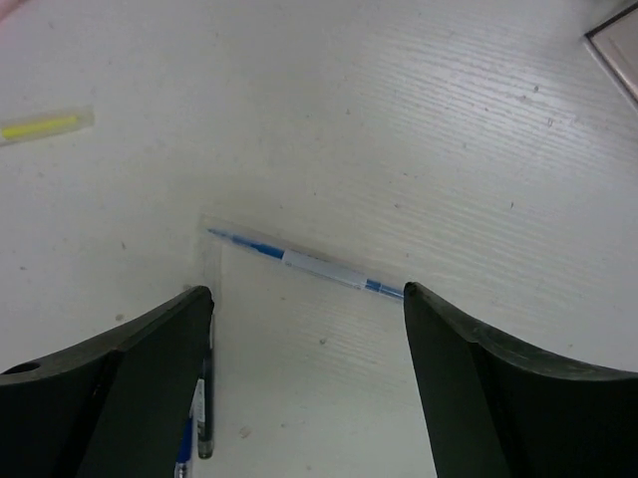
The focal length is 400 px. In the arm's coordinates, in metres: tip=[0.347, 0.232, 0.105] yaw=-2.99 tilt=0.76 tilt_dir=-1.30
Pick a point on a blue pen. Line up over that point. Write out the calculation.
Blue pen: pixel (337, 273)
Going straight down, the gripper lands at: (327, 259)
Gap right in the picture: about 0.006 m
Gap up in the picture: about -0.008 m
Picture right, in the arm's axes = (cos(yaw), sin(yaw)) = (cos(-2.99), sin(-2.99)) = (-0.989, -0.151)
Picture up, in the arm's axes = (-sin(yaw), cos(yaw)) = (0.151, -0.989)
Move = gap right * picture right + gap up * picture up = 0.006 * (-0.989, -0.151) + (-0.008) * (0.151, -0.989) = (-0.007, 0.007) m
Goal = tip + move = (0.347, 0.232) + (-0.007, 0.007) = (0.340, 0.239) m
Distance to move = sqrt((-0.007)^2 + 0.007^2) = 0.010 m
Lined up before the move (within 0.02 m)? 0.010 < 0.02, so yes
